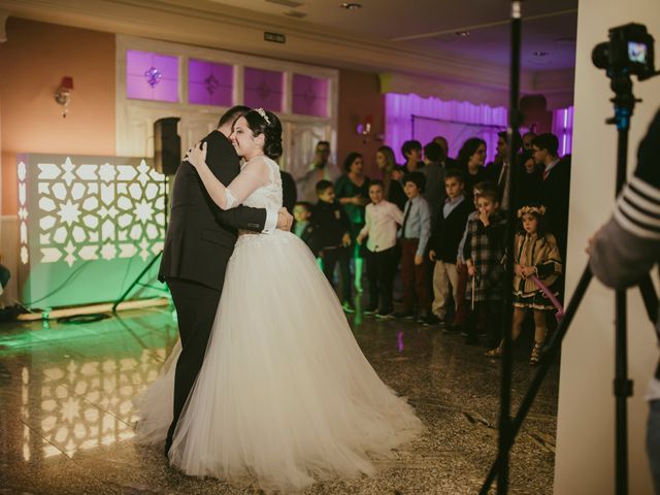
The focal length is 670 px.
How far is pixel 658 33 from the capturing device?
6.66 feet

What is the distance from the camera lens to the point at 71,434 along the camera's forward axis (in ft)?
10.9

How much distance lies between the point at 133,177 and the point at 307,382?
14.1ft

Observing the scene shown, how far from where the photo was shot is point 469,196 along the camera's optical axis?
5.72 metres

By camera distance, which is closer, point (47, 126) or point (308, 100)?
point (47, 126)

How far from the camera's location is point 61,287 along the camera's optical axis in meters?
6.13

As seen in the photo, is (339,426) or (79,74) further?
(79,74)

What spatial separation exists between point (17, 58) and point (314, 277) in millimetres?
4517

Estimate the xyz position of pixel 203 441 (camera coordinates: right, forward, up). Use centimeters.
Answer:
(-53, 278, -81)

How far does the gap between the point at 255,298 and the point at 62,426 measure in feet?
4.43

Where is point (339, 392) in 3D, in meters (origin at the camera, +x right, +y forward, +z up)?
(0.05, 3.08, -0.67)

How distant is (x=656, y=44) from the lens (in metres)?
2.04

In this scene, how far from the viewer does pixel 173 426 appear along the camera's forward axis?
2955 millimetres

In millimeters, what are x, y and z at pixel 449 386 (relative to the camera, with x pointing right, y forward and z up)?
(743, 4152, -865)

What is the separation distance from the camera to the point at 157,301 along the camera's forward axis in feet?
22.3

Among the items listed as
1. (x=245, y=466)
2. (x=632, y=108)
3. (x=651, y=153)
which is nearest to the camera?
(x=651, y=153)

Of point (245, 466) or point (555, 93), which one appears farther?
point (555, 93)

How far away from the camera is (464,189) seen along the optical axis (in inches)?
239

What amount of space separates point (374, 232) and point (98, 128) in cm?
300

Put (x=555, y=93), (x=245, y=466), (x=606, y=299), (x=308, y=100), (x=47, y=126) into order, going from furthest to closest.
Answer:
(x=555, y=93) → (x=308, y=100) → (x=47, y=126) → (x=245, y=466) → (x=606, y=299)

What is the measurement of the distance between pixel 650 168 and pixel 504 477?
0.90 m

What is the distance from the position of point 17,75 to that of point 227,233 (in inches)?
168

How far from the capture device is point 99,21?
246 inches
